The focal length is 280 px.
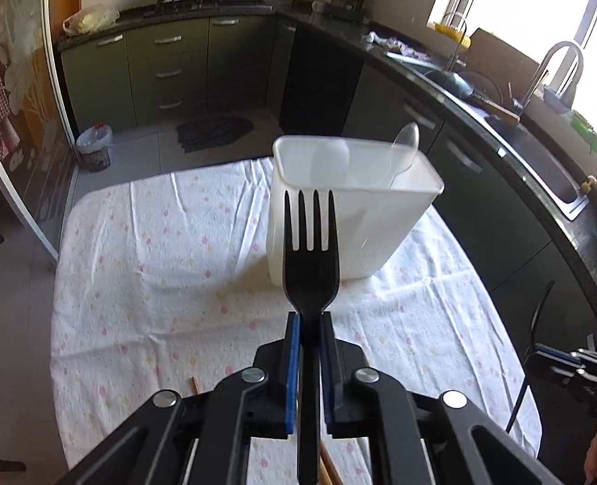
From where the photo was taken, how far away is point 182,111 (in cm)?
158.5

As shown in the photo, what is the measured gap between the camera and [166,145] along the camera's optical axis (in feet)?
5.12

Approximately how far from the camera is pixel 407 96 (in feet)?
2.35

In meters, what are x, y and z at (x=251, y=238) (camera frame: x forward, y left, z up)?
(0.354, 0.060, 0.006)

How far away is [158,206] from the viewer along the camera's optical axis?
1.187 feet

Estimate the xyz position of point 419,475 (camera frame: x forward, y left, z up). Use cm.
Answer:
(4.0, -2.5, -4.9)

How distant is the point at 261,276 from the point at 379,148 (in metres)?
0.19

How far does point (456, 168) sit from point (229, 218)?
59.3 centimetres

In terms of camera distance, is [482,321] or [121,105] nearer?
[482,321]

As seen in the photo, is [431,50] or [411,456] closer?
[411,456]

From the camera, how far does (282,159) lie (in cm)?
22.3

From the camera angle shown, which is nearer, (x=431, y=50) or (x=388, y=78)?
(x=388, y=78)

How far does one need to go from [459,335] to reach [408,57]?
1029 millimetres

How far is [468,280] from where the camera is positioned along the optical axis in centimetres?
37.1

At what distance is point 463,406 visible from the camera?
0.06 m

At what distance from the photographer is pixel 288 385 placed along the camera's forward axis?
0.08 meters

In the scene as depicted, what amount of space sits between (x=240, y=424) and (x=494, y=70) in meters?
1.33
